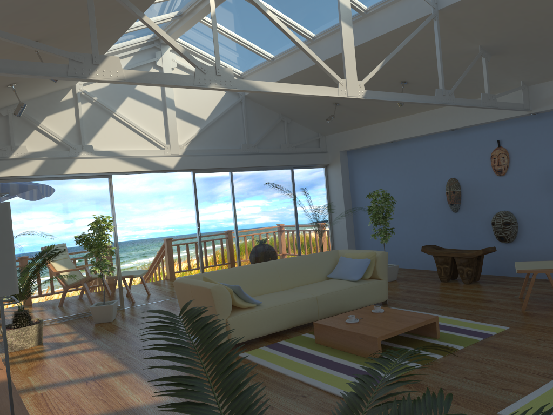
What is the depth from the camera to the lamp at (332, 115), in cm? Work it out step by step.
Edges: (337, 102), (327, 123)
True size across the view: about 38.3 cm
Size in pixels = sqrt((337 - 327)^2 + (123 - 102)^2) = 23 px
Focal length: about 480 px
Distance from the camera = focal length * true size / size in pixels = 480 * 38.3 / 23 = 799.3 cm
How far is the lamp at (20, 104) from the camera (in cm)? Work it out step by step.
Edges: (13, 83), (20, 116)
True size across the view: about 37.5 cm
Size in pixels = sqrt((20 - 13)^2 + (116 - 83)^2) = 34 px
Distance from the camera = focal length * true size / size in pixels = 480 * 37.5 / 34 = 529.4 cm
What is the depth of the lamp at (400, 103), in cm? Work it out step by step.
Edges: (404, 80), (400, 107)
True size across the view: about 37.8 cm
Size in pixels = sqrt((404 - 400)^2 + (107 - 80)^2) = 27 px
Distance from the camera = focal length * true size / size in pixels = 480 * 37.8 / 27 = 672.0 cm
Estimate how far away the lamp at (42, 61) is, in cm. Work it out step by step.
Edges: (35, 51), (56, 82)
True size across the view: about 32.3 cm
Size in pixels = sqrt((56 - 35)^2 + (82 - 51)^2) = 37 px
Distance from the camera = focal length * true size / size in pixels = 480 * 32.3 / 37 = 419.0 cm
